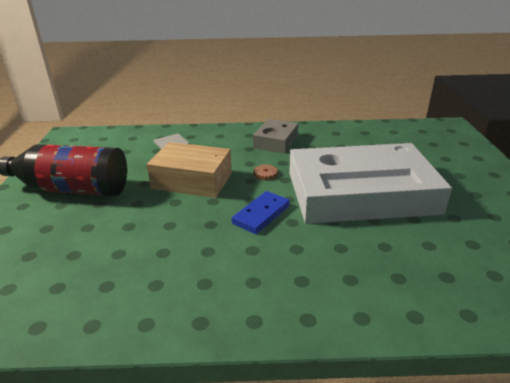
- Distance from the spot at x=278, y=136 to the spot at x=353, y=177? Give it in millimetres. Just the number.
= 182
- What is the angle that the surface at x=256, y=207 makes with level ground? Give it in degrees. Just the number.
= 0
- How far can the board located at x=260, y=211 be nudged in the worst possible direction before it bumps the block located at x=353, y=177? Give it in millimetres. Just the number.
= 14
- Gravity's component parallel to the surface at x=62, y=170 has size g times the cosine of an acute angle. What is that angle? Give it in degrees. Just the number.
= 28
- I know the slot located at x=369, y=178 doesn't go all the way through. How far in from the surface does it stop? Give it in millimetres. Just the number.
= 10
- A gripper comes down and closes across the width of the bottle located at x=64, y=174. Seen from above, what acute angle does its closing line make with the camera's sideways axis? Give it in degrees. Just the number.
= 83
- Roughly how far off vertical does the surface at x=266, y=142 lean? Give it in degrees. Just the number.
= 0
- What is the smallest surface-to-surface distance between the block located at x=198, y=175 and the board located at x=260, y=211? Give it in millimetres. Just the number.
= 58
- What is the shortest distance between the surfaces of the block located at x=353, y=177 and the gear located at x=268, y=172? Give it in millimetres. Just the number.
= 18
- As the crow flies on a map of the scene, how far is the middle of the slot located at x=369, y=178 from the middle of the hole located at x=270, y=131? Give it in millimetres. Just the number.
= 230
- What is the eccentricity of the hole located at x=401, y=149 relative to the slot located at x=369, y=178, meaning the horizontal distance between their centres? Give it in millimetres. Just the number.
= 107
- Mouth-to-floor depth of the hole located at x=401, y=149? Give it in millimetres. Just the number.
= 3
